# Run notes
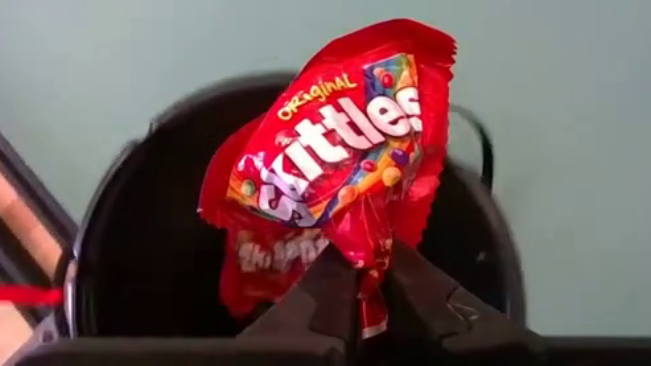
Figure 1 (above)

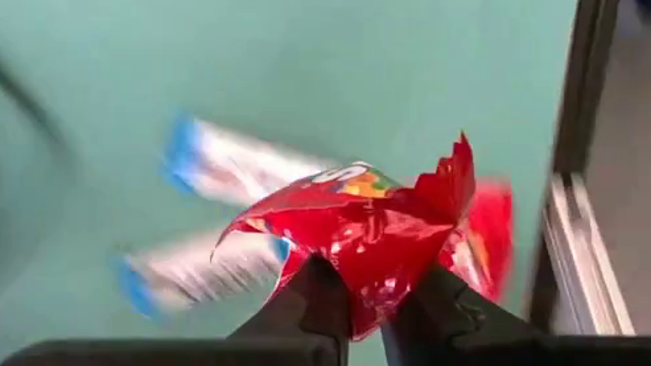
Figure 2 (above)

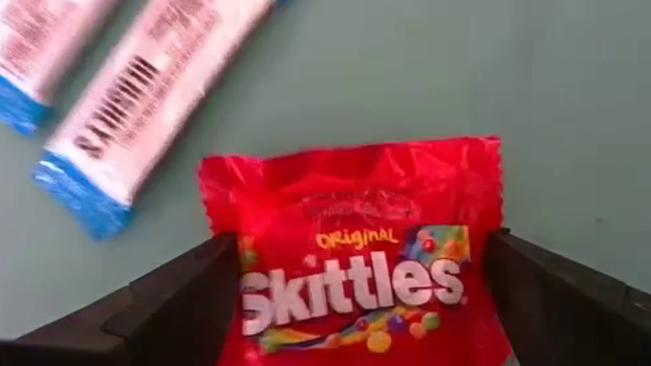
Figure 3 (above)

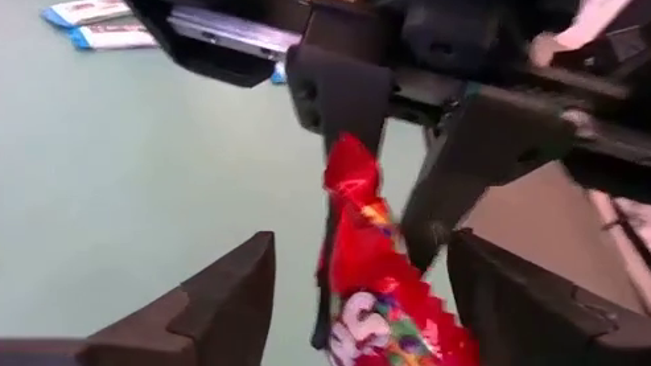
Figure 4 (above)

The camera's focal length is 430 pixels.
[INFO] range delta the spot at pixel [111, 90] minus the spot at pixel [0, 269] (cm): 12.4
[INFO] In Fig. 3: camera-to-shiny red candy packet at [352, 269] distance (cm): 10.2
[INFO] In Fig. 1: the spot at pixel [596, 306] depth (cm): 27.2
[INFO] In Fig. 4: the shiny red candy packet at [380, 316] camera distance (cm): 9.3
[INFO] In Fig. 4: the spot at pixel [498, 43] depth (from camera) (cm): 11.0
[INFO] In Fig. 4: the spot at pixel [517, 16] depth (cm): 10.9
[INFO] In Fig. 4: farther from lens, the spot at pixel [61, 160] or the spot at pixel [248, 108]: spot at pixel [248, 108]
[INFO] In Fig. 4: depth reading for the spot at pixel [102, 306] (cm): 26.0
